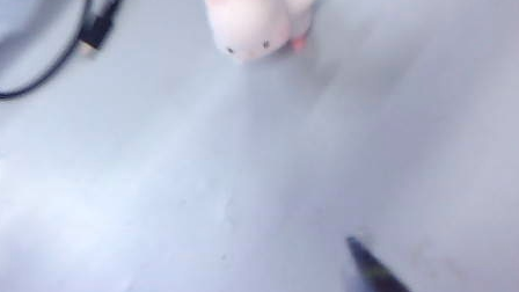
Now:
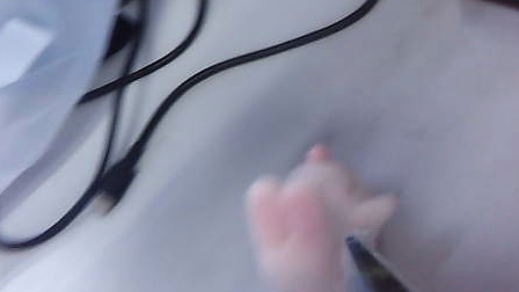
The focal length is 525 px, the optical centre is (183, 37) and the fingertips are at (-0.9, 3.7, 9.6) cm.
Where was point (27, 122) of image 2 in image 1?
out of view
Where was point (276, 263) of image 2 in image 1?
[222, 14]
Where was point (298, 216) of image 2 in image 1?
out of view
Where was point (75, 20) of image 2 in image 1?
out of view
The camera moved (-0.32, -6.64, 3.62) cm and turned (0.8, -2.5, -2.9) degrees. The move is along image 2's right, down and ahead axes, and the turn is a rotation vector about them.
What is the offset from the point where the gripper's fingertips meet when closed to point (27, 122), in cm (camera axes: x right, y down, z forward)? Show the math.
Same point in image 1: out of view, so can't triangulate
Depth by eye ~ 24.5 cm
Right of the camera = (x - centre x) * depth / focal length = (27 - 183) * 24.5 / 525 = -7.3 cm
Down from the camera = (y - centre y) * depth / focal length = (122 - 37) * 24.5 / 525 = 4.0 cm
Offset = (right, down, depth) - fingertips = (-7.3, 4.0, 24.5) - (-0.9, 3.7, 9.6) = (-6.4, 0.3, 14.9) cm
Between the fingers? no
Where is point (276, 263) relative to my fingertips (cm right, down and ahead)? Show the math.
Same point in image 1: (222, 14)
Lens distortion: small
Without the rotation = (222, 14) rotated by (-0.8, 2.5, 2.9) degrees = (246, 24)
Disparity in y = 24 - 263 = -239 px
Pixels from centre = 24 - 37 = -13 px
Depth = (focal length * move down - pixels from centre * move ahead) / disparity = (525 * (-6.64) - (-13) * 3.62) / (-239) = (-3486 - (-47.06)) / (-239) = -3438.94 / (-239) = 14.4 cm
Right of the camera = (x - centre x) * depth / focal length = (276 - 183) * 14.4 / 525 = 2.6 cm
Down from the camera = (y - centre y) * depth / focal length = (263 - 37) * 14.4 / 525 = 6.2 cm
Offset = (right, down, depth) - fingertips = (2.6, 6.2, 14.4) - (-0.9, 3.7, 9.6) = (3.5, 2.5, 4.8) cm
Between the fingers? no
